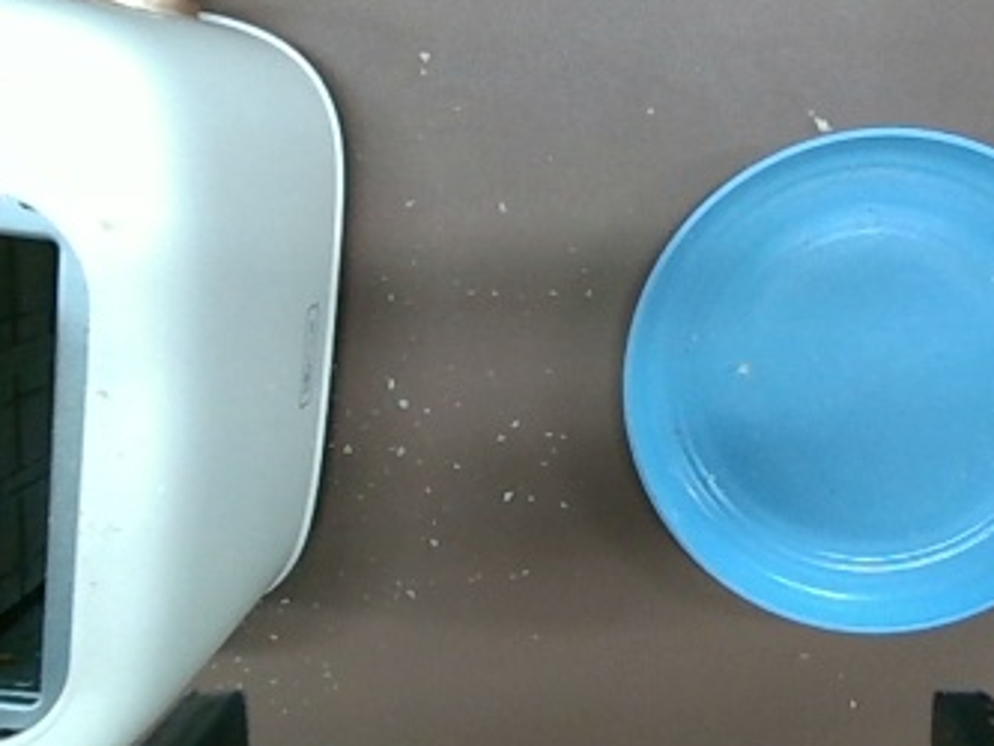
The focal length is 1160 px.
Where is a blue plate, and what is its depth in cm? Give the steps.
Position in the image: (885, 356)
Edge pixels: (883, 129), (883, 631)
Size in pixels = 631 - 129 = 502 px
Actual size: about 19.8 cm
Distance = focal length * actual size / size in pixels = 1160 * 19.8 / 502 = 45.8 cm
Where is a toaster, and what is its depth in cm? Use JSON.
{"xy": [102, 168], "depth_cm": 28.9}
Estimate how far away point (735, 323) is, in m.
0.454
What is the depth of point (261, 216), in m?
0.349
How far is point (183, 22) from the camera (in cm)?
35.6
